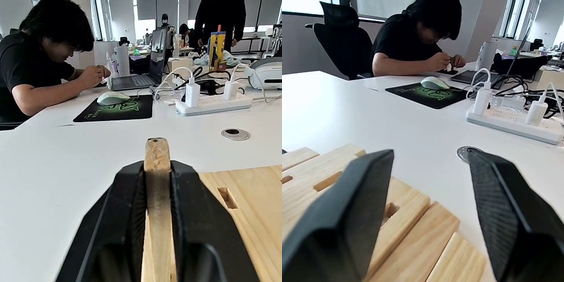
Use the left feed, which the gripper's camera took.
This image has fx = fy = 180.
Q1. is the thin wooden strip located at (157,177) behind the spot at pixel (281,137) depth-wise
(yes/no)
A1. No.

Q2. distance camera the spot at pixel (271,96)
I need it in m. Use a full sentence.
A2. From the lens, the spot at pixel (271,96) is about 0.590m away.

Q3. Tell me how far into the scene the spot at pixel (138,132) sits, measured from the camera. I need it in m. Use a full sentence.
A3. Relative to the camera, the spot at pixel (138,132) sits at a depth of 0.440m.

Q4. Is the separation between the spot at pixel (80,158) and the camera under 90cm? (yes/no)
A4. Yes.

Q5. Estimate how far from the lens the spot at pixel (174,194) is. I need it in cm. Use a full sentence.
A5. From where the picture was taken, the spot at pixel (174,194) is about 6.6cm away.

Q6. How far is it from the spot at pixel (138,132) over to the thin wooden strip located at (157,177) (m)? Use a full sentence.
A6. The real-world distance between the spot at pixel (138,132) and the thin wooden strip located at (157,177) is approximately 0.359m.

